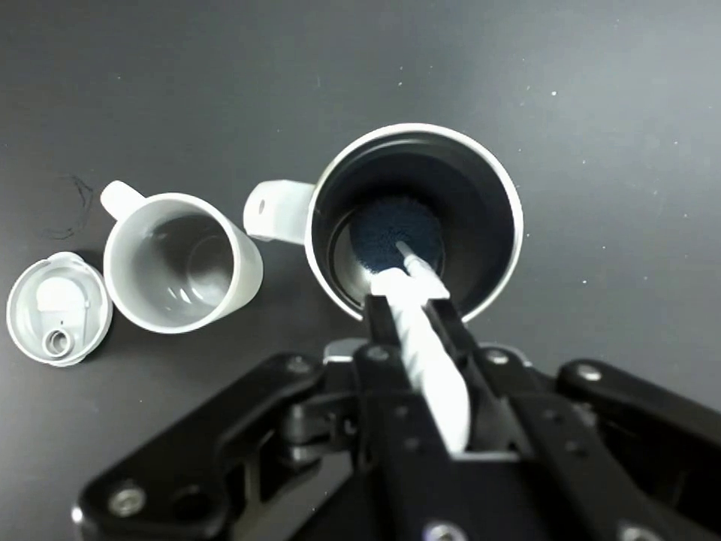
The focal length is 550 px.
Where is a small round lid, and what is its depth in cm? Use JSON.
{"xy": [61, 305], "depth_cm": 46.0}
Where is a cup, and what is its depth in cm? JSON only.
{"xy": [181, 258], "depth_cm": 44.4}
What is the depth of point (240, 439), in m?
0.10
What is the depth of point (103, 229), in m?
0.47
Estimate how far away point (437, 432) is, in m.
0.09
